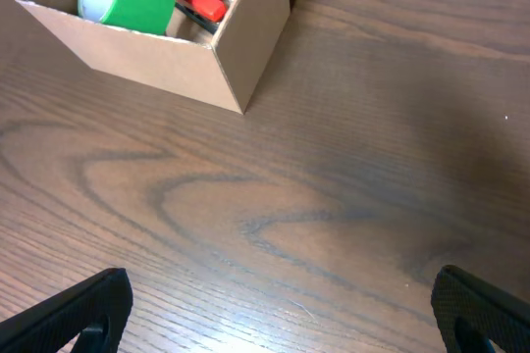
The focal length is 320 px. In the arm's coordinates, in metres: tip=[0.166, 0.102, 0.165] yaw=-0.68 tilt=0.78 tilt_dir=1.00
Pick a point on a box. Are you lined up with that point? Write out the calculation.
Box: at (207, 69)
Spot straight below the gripper: (304, 290)
Gap right in the image ≈ -0.071 m
Gap up in the image ≈ 0.168 m
Image right, in the arm's axes = (cos(yaw), sin(yaw)) = (cos(-0.68), sin(-0.68)) = (0.778, -0.629)
Image up, in the arm's axes = (-sin(yaw), cos(yaw)) = (0.629, 0.778)
Move = gap right × image right + gap up × image up = -0.071 × (0.778, -0.629) + 0.168 × (0.629, 0.778) = (0.050, 0.175) m
New position = tip + move = (0.166, 0.102) + (0.050, 0.175) = (0.216, 0.277) m
Distance to move = √(0.050² + 0.175²) = 0.182 m
Lined up (within 0.02 m)? 0.182 ≥ 0.02, so no
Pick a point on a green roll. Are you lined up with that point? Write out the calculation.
Green roll: at (137, 15)
Spot straight below the gripper: (304, 290)
Gap right in the image ≈ -0.141 m
Gap up in the image ≈ 0.231 m
Image right, in the arm's axes = (cos(yaw), sin(yaw)) = (cos(-0.68), sin(-0.68)) = (0.778, -0.629)
Image up, in the arm's axes = (-sin(yaw), cos(yaw)) = (0.629, 0.778)
Move = gap right × image right + gap up × image up = -0.141 × (0.778, -0.629) + 0.231 × (0.629, 0.778) = (0.036, 0.268) m
New position = tip + move = (0.166, 0.102) + (0.036, 0.268) = (0.202, 0.370) m
Distance to move = √(0.036² + 0.268²) = 0.270 m
Lined up (within 0.02 m)? 0.270 ≥ 0.02, so no
